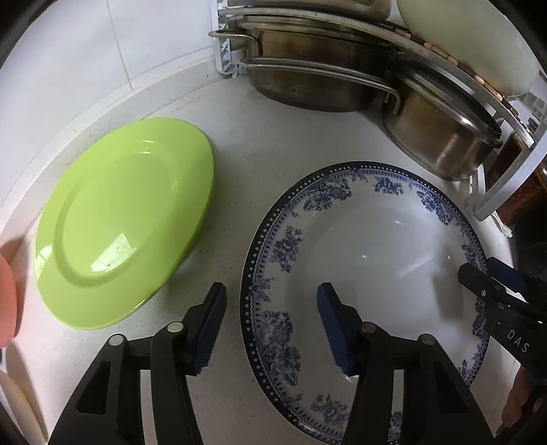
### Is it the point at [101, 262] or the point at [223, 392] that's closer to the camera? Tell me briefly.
The point at [223, 392] is closer.

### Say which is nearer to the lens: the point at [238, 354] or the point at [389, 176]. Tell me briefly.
The point at [238, 354] is closer.

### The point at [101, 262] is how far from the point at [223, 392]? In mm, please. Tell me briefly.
Approximately 136 millimetres.

